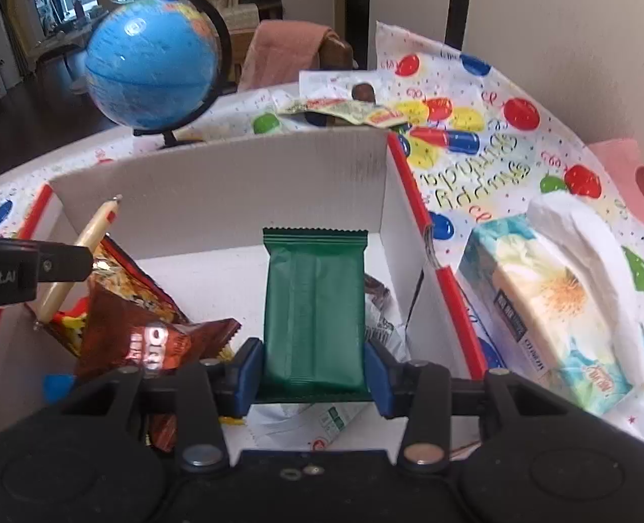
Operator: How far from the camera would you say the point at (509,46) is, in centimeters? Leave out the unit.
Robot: 52.4
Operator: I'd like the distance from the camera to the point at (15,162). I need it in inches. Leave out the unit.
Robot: 71.5
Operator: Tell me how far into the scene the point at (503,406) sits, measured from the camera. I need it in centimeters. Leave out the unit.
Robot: 7.1
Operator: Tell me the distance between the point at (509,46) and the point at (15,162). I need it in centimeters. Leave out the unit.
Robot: 270.6
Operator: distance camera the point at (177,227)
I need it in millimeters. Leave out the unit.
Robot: 303
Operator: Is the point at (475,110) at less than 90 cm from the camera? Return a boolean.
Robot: true
